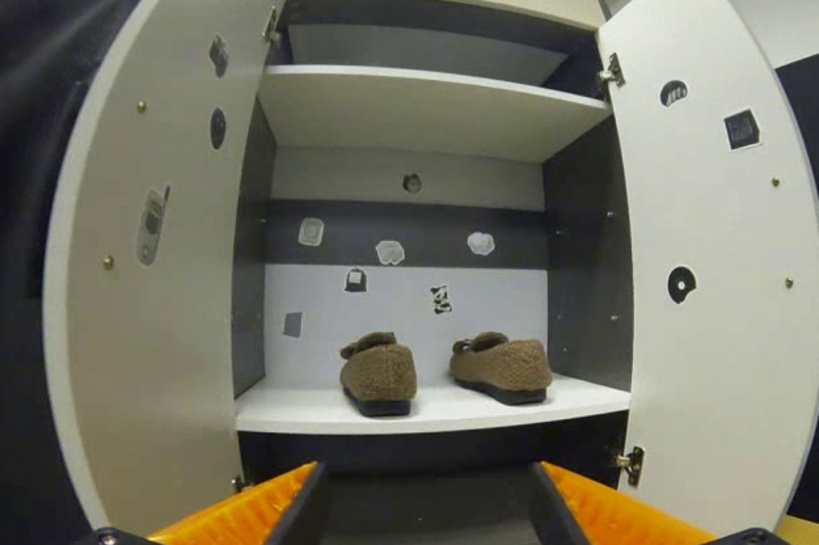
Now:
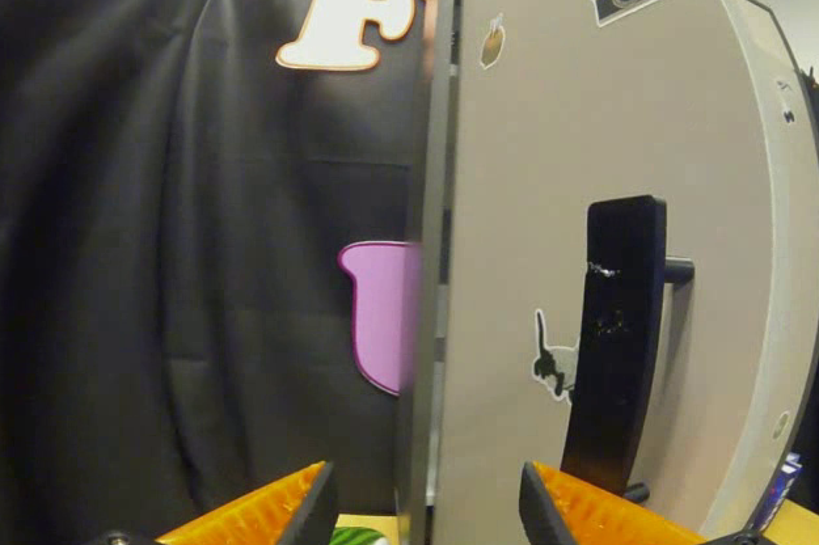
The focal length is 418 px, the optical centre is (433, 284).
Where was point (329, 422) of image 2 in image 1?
hidden
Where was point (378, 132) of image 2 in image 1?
hidden
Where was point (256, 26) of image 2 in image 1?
hidden
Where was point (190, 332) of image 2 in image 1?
hidden
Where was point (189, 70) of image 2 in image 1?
hidden
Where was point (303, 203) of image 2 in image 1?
hidden
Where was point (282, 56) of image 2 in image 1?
hidden
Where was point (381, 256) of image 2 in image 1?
hidden
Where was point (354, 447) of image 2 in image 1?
hidden
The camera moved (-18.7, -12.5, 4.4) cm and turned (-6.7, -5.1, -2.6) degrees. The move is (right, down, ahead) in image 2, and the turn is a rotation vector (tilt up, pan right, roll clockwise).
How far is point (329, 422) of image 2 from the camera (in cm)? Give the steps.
In image 1: hidden, so can't triangulate
Depth by eye ≈ 68.1 cm
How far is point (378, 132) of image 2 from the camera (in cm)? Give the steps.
In image 1: hidden, so can't triangulate
Depth by eye ≈ 63.0 cm
